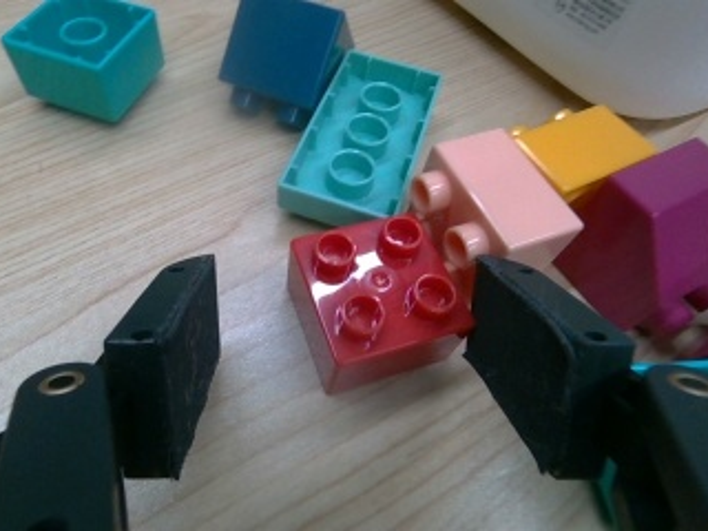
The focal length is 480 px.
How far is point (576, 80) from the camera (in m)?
0.158
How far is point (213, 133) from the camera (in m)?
0.151
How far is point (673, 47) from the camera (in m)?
0.134
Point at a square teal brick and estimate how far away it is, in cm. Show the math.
Position in the image: (85, 45)
Endpoints: (12, 60), (162, 60)
Size in pixels = 162 - 12 = 150 px
Real size: about 4.3 cm
Distance from the camera = focal length * real size / size in pixels = 480 * 4.3 / 150 = 13.8 cm
